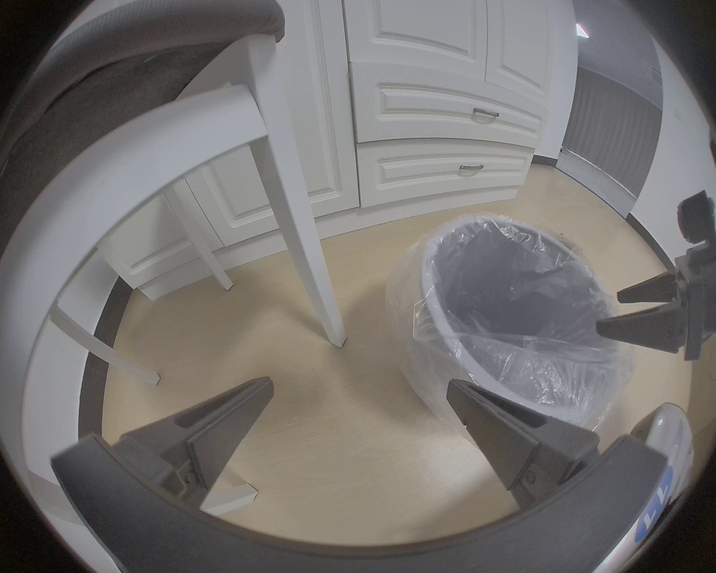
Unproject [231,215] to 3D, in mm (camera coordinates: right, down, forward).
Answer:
(-316, -180, 414)

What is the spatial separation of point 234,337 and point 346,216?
1.436 feet

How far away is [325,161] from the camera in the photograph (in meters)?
0.403

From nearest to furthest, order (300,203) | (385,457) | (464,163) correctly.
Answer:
1. (300,203)
2. (385,457)
3. (464,163)

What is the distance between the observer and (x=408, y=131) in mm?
386

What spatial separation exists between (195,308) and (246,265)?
0.198 meters

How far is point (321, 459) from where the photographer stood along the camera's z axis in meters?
0.244

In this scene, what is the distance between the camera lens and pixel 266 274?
1.667 feet

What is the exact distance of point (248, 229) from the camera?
1.498ft

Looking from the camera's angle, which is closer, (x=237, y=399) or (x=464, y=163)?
(x=237, y=399)

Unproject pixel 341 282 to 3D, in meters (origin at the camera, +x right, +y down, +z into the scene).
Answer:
(-0.042, -0.012, 0.475)

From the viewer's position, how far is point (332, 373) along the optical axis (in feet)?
1.110

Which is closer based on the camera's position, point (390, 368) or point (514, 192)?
point (390, 368)

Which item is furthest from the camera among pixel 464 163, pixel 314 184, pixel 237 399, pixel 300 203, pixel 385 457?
pixel 464 163

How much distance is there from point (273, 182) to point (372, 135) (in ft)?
1.252

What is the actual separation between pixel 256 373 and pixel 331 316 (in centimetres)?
22.2

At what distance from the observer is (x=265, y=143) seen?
0.334 feet

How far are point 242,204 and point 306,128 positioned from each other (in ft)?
0.763

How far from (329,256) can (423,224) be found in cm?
32.9

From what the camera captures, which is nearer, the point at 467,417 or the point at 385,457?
the point at 467,417

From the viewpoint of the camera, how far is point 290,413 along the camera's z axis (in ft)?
0.964

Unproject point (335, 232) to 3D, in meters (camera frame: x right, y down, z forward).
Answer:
(-0.069, -0.168, 0.581)

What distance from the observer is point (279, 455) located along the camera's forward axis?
9.73 inches
